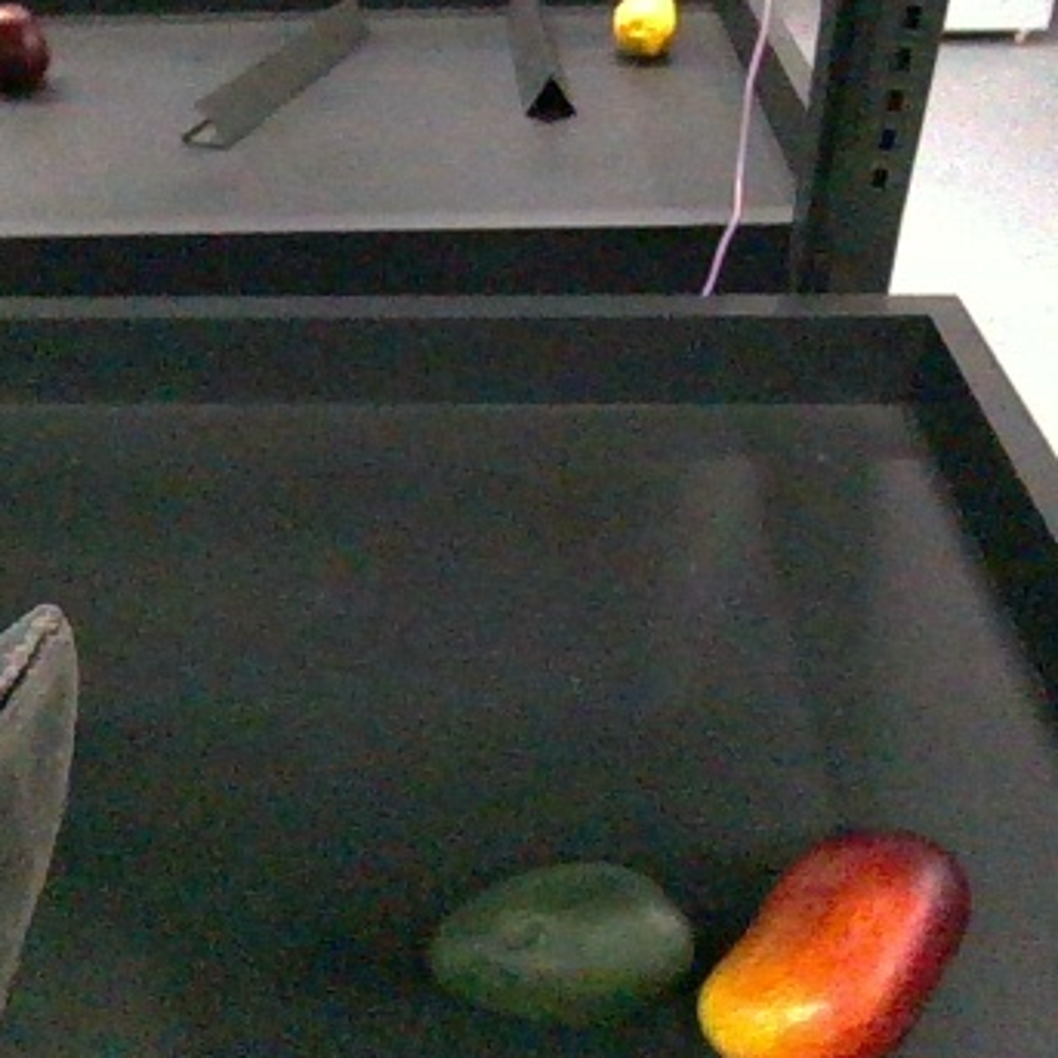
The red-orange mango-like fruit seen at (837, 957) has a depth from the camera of 0.442m.
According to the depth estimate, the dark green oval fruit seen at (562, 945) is 0.453m from the camera.
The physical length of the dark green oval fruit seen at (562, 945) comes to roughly 0.101m.
